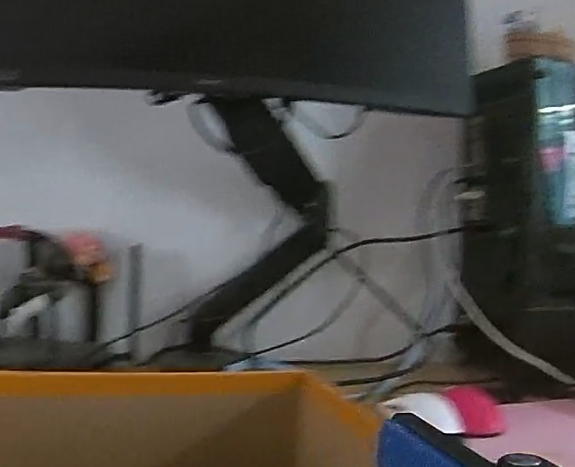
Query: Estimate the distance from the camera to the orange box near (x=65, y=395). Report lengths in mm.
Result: 339
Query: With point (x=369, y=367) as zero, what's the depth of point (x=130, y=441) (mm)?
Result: -528
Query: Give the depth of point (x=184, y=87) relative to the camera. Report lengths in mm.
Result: 599
